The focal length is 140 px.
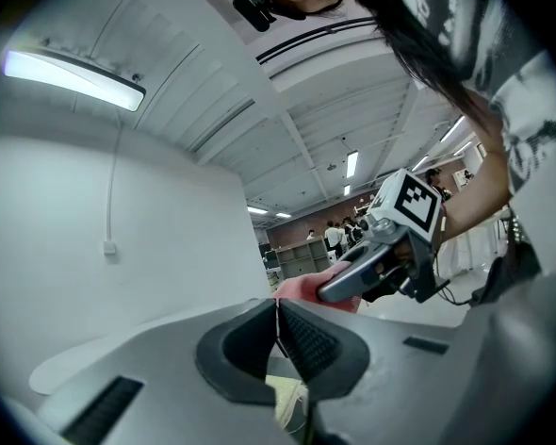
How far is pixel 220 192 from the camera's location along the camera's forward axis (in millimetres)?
2043

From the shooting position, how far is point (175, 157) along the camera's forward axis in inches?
56.95

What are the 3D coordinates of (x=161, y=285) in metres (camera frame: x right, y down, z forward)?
(-0.973, 0.523, 0.921)

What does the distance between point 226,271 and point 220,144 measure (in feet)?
5.26

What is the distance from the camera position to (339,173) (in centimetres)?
388.8

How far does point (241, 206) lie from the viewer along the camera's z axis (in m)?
2.43

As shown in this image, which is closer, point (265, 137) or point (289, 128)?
point (289, 128)

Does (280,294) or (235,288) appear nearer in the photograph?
(280,294)

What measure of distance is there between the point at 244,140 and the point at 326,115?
130.2cm

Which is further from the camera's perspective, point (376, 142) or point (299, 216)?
point (299, 216)

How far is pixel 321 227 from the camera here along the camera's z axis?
515.0cm

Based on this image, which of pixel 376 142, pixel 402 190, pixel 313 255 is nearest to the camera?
pixel 402 190

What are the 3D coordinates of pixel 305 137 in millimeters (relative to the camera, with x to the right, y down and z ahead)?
(481, -1463, 2213)

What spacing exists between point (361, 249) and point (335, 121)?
2597 millimetres

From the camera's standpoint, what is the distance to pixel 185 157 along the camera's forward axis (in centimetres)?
159.3

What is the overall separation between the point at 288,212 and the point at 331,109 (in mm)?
3707

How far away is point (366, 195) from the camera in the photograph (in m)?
4.59

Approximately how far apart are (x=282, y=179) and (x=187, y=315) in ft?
10.61

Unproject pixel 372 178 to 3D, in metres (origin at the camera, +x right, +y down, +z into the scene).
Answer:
(3.273, -1.527, 4.315)

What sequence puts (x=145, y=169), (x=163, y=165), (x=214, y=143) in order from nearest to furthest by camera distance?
(x=145, y=169), (x=163, y=165), (x=214, y=143)

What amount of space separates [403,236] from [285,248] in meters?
2.51

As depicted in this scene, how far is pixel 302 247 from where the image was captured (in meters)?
2.42

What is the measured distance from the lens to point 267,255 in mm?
4719
